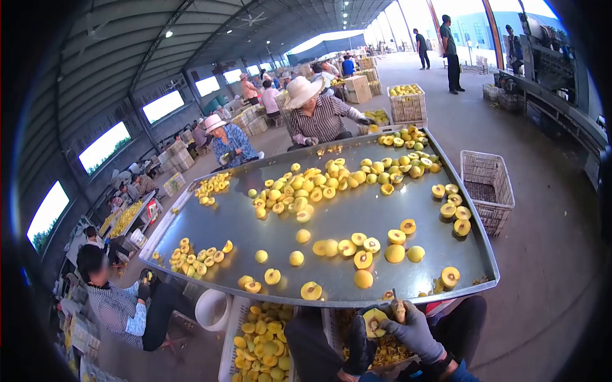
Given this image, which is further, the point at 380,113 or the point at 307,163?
the point at 380,113

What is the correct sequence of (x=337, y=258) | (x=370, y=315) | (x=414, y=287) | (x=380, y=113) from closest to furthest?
(x=370, y=315) < (x=414, y=287) < (x=337, y=258) < (x=380, y=113)

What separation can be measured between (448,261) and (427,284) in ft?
0.378

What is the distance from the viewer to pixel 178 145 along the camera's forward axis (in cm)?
384.0

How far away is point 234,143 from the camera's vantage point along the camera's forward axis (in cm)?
186.8

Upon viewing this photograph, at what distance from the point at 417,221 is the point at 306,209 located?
506 mm

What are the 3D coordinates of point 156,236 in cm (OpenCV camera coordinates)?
(-149.2, 37.3, 137.5)

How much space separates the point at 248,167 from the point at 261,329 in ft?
4.346

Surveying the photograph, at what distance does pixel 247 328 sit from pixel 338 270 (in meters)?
0.542

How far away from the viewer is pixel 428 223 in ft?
2.190

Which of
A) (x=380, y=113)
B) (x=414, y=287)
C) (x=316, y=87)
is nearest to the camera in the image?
(x=414, y=287)

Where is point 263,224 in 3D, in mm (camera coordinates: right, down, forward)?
(-271, 143, 1007)

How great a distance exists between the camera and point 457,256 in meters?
0.525

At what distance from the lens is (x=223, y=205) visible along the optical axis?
1.321 metres

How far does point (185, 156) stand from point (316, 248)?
498.1cm

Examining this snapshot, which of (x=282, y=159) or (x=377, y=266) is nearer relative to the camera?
(x=377, y=266)

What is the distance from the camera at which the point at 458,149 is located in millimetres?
2359

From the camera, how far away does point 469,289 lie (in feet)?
1.314

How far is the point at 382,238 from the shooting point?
2.242ft

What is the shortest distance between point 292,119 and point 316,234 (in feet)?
3.762

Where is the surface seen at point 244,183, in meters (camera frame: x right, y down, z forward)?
(-0.554, -0.111, 1.477)

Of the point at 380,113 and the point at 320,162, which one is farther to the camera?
the point at 380,113

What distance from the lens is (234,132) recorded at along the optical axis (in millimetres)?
1814
